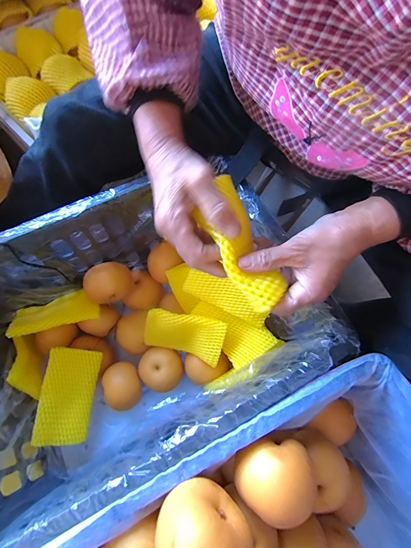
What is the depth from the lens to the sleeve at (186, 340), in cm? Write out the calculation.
Edge pixels: (145, 324), (222, 346)
Actual span across the view ≈ 14.4 cm
Span in pixels = √((222 - 145)² + (346 - 324)²) = 80 px
Focal length ≈ 280 px
Depth = focal length × actual span / span in pixels = 280 × 14.4 / 80 = 50.4 cm
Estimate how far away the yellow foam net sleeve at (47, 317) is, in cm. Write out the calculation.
Edge pixels: (6, 330), (100, 307)
Actual span across the view ≈ 17.9 cm
Span in pixels = √((100 - 6)² + (330 - 307)²) = 97 px
Depth = focal length × actual span / span in pixels = 280 × 17.9 / 97 = 51.7 cm
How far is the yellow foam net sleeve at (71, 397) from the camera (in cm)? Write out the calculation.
Edge pixels: (76, 348), (56, 446)
Actual span across the view ≈ 17.0 cm
Span in pixels = √((76 - 56)² + (446 - 348)²) = 100 px
Depth = focal length × actual span / span in pixels = 280 × 17.0 / 100 = 47.6 cm
